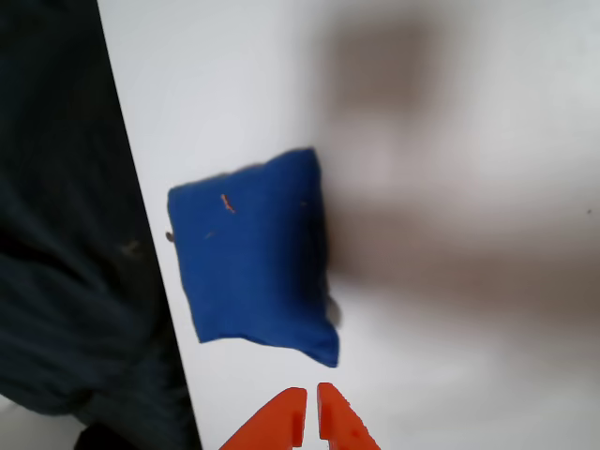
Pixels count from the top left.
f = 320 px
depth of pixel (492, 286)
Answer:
~12.3 cm
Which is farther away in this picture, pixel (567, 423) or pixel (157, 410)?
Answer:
pixel (157, 410)
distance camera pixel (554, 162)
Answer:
~9.8 cm
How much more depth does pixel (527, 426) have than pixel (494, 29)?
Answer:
~3.7 cm
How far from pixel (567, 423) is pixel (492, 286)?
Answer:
~5.9 cm
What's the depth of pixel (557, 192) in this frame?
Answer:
~9.9 cm
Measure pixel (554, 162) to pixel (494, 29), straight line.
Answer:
~4.3 cm
